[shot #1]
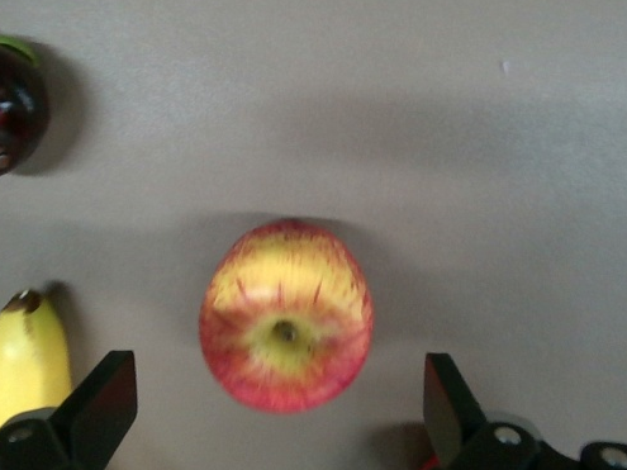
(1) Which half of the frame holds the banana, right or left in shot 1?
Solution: left
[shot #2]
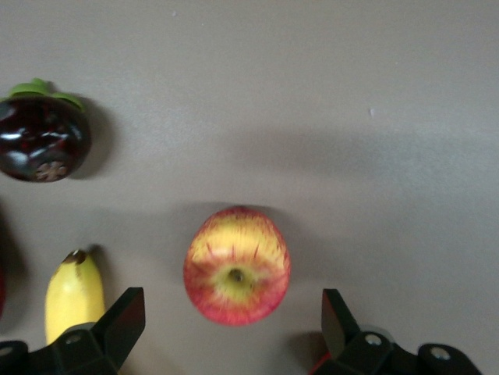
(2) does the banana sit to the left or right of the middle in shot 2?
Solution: left
